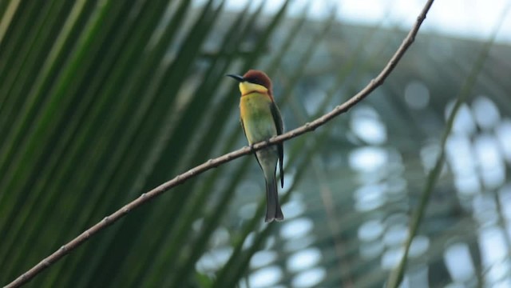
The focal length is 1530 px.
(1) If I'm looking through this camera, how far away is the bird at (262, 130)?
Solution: About 186.2 centimeters from the camera.
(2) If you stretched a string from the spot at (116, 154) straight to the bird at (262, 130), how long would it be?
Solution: Just about 71.4 centimeters.
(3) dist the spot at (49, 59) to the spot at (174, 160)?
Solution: It's about 12.1 centimeters.
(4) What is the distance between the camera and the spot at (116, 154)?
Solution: Close to 115.7 centimeters.
